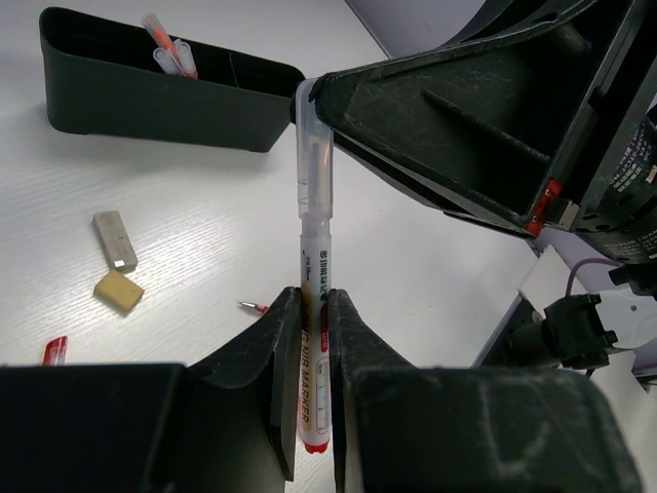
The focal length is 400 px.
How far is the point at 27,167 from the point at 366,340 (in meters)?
0.38

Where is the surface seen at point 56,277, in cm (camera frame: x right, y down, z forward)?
(-22.1, 2.0, 31.9)

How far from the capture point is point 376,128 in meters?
0.12

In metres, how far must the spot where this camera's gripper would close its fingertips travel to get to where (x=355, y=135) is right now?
0.06

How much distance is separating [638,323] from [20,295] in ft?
1.93

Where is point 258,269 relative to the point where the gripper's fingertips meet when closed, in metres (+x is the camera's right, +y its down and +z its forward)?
(-0.071, 0.002, 0.272)

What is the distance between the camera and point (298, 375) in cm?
12.4

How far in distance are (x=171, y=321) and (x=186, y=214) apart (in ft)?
0.37

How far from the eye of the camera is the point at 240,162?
0.47 metres

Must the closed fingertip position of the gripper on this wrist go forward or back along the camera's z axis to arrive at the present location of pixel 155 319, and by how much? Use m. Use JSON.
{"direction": "forward", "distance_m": 0.196}

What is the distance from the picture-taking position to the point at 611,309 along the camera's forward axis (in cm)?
45.6

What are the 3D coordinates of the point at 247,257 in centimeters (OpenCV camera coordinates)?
(-8.8, 0.5, 42.2)

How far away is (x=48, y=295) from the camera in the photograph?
0.31m

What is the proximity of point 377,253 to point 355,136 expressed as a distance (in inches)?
16.33

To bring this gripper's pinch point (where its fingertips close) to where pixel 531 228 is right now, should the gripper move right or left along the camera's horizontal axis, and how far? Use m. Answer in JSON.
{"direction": "right", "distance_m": 0.077}

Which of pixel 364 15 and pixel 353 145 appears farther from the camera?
pixel 364 15

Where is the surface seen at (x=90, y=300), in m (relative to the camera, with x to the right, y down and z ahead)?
(-0.197, 0.039, 0.325)

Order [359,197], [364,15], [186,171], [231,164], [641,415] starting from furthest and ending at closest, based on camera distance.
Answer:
[364,15] → [641,415] → [359,197] → [231,164] → [186,171]

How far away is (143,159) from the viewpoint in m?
0.41

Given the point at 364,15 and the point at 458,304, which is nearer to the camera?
the point at 458,304

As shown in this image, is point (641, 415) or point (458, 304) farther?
point (641, 415)

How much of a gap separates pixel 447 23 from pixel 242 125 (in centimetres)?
52.1

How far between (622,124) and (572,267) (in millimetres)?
749

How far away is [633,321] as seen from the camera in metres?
0.44

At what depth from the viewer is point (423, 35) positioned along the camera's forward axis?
0.77m

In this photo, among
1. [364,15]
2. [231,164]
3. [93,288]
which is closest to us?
[93,288]

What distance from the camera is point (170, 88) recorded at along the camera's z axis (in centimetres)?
35.5
